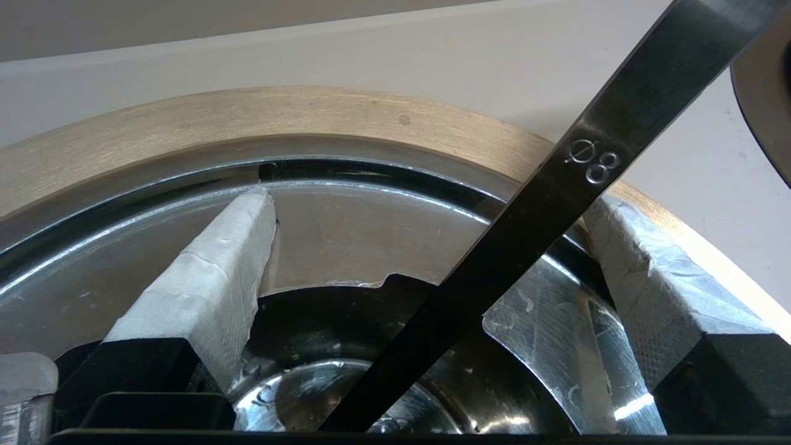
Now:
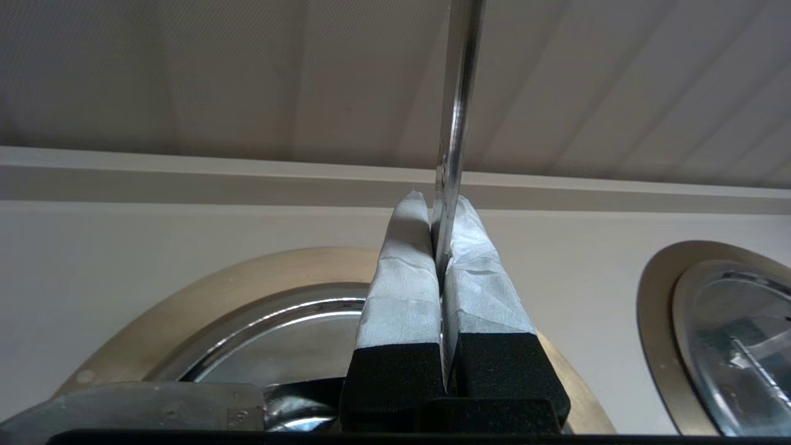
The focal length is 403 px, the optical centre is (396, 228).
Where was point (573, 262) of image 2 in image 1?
[617, 46]
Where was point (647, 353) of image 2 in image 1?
[771, 150]
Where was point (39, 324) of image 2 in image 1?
out of view
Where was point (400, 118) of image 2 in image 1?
out of view
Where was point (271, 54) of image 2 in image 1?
out of view
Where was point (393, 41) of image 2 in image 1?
out of view
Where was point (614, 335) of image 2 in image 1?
[709, 136]
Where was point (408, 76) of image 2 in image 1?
out of view
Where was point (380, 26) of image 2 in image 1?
out of view
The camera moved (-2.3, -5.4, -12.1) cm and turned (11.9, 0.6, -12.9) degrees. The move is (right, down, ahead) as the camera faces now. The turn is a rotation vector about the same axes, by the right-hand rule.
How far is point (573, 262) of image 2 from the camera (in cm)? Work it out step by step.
Same point in image 1: (617, 46)
Lens distortion: small
Corrected for the turn = (617, 46) rotated by (-11.9, -0.6, 12.9) degrees = (623, 188)
Shift in y = 188 − 262 = -74 px
Pixels from centre = 188 − 228 = -40 px
Depth = (focal length × move down − pixels from centre × move ahead) ÷ shift = (403 × (-5.4) − (-40) × (-12.1)) ÷ (-74) = (-2176.2 − 484) ÷ (-74) = -2660.2 ÷ (-74) = 35.9 cm
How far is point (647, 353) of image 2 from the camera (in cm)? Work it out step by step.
Same point in image 1: (771, 150)
Lens distortion: small
Corrected for the turn = (771, 150) rotated by (-11.9, -0.6, 12.9) degrees = (763, 319)
Shift in x = 763 − 647 = 116 px
Pixels from centre = 763 − 396 = 367 px
Depth = (focal length × move right − pixels from centre × move ahead) ÷ shift = (403 × (-2.3) − 367 × (-12.1)) ÷ 116 = (-926.9 − (-4440.7)) ÷ 116 = 3513.8 ÷ 116 = 30.3 cm
